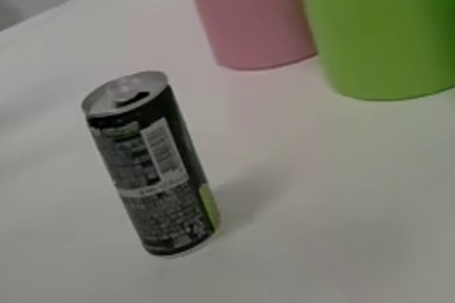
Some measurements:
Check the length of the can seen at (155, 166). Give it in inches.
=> 4.4 inches
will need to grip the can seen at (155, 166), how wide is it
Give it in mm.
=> 51 millimeters
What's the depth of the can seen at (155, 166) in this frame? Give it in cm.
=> 41.2 centimeters
